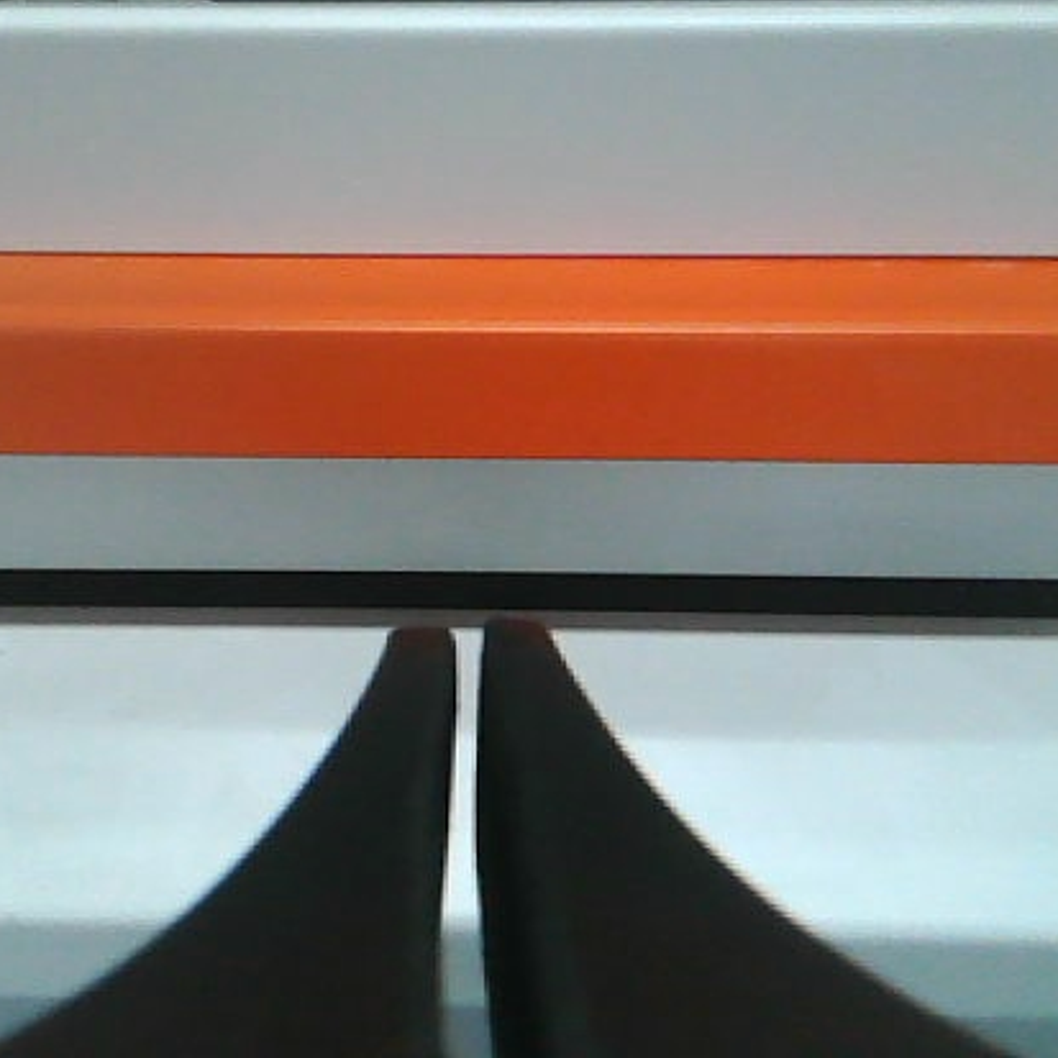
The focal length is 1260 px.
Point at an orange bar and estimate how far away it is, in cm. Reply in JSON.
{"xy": [96, 354], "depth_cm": 19.5}
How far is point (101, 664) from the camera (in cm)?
23.3
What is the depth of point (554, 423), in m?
0.20
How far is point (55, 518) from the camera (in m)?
0.23
